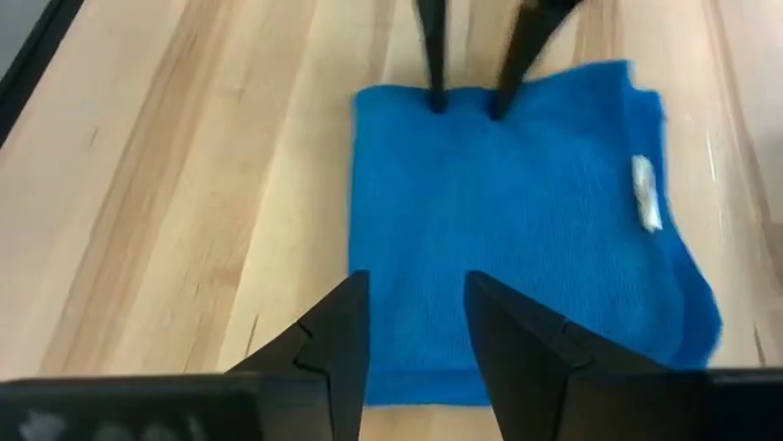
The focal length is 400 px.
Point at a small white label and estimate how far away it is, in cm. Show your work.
Pixel: (646, 194)
Endpoints: (640, 154), (651, 232)
Apparent size = √((651 − 640)² + (232 − 154)²) = 79 px
Real size ≈ 3.8 cm
Distance = focal length × real size ÷ apparent size = 400 × 3.8 ÷ 79 = 19.2 cm
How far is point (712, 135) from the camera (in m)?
0.203
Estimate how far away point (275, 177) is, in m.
0.197
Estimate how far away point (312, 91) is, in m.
0.215
